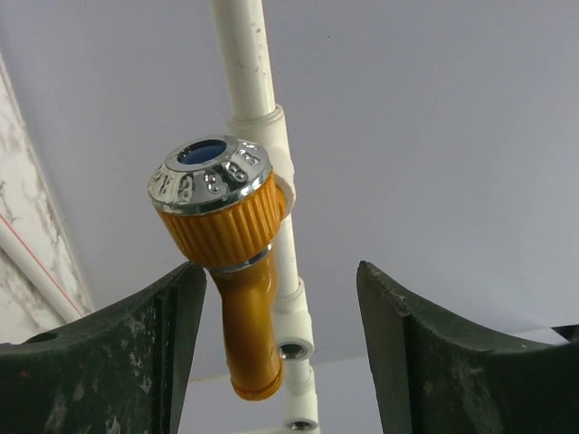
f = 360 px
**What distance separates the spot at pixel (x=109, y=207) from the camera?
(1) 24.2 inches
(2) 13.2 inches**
1

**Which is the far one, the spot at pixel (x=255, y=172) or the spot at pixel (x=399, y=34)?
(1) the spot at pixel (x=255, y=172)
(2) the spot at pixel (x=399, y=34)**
2

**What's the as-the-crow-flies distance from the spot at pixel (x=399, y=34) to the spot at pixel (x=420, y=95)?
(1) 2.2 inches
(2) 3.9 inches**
2

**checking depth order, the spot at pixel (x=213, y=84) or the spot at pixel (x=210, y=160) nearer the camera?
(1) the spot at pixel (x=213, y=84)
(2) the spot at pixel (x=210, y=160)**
2

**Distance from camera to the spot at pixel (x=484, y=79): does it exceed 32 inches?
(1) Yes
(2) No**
2

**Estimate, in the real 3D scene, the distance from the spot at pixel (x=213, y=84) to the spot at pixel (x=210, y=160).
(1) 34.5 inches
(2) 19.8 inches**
2

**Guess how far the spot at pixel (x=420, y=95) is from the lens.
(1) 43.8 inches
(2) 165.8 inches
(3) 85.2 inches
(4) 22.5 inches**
4

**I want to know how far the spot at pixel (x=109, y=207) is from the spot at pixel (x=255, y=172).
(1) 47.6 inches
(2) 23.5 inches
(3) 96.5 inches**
2

